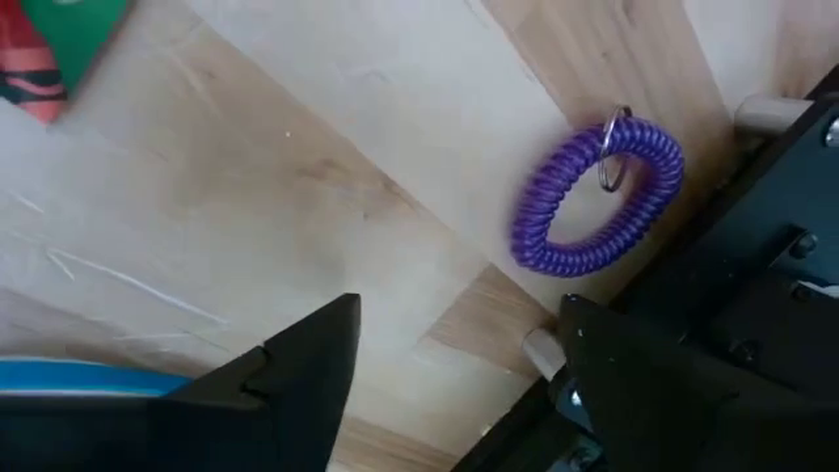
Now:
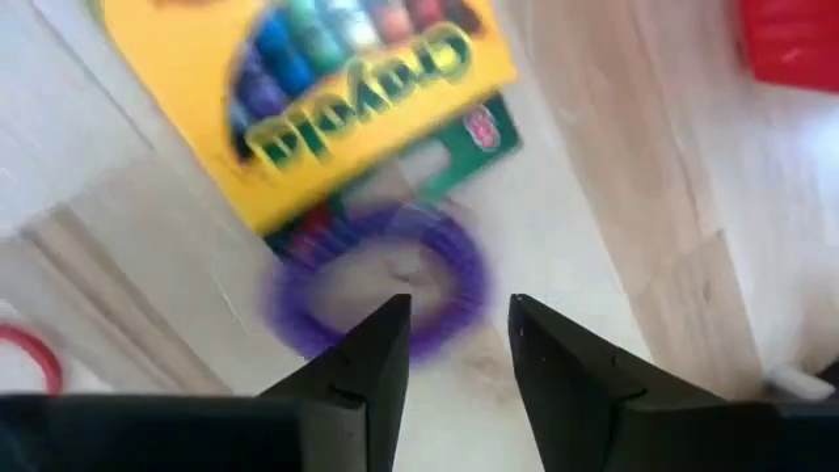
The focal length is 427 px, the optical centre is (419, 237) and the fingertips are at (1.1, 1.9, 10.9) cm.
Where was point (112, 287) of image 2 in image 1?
out of view
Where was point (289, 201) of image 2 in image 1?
out of view
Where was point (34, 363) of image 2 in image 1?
out of view
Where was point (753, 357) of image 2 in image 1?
[712, 97]
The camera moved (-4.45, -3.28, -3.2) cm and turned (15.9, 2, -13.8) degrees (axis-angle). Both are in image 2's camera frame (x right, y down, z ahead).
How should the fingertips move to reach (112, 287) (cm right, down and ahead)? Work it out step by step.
Match in image 1: out of view, so can't triangulate
Depth ≈ 9.4 cm
Right of the camera = (x - centre x) · depth / focal length = (112 - 419) · 9.4 / 427 = -6.8 cm
Down from the camera = (y - centre y) · depth / focal length = (287 - 237) · 9.4 / 427 = 1.1 cm
Offset = (right, down, depth) - fingertips = (-6.8, 1.1, 9.4) - (1.1, 1.9, 10.9) = (-7.9, -0.8, -1.5) cm
Between the fingers? no
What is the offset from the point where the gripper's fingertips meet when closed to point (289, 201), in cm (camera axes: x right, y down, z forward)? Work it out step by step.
Match in image 1: out of view, so can't triangulate
Depth ≈ 9.1 cm
Right of the camera = (x - centre x) · depth / focal length = (289 - 419) · 9.1 / 427 = -2.8 cm
Down from the camera = (y - centre y) · depth / focal length = (201 - 237) · 9.1 / 427 = -0.8 cm
Offset = (right, down, depth) - fingertips = (-2.8, -0.8, 9.1) - (1.1, 1.9, 10.9) = (-3.9, -2.7, -1.8) cm
Between the fingers? no
